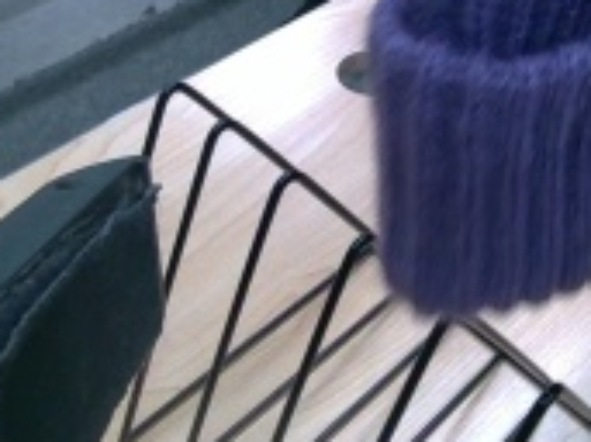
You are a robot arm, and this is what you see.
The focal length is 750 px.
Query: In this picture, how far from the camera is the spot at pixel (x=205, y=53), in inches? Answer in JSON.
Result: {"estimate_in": 58}
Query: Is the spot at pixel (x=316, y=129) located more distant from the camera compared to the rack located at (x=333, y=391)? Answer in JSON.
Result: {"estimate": true}
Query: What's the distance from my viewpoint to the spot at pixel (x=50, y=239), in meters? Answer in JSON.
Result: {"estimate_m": 0.08}
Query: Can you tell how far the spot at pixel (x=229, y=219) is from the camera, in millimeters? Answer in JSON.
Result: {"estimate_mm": 442}
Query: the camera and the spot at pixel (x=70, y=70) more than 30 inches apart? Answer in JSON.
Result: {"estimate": true}
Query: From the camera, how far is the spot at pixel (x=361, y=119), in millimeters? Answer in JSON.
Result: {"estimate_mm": 486}
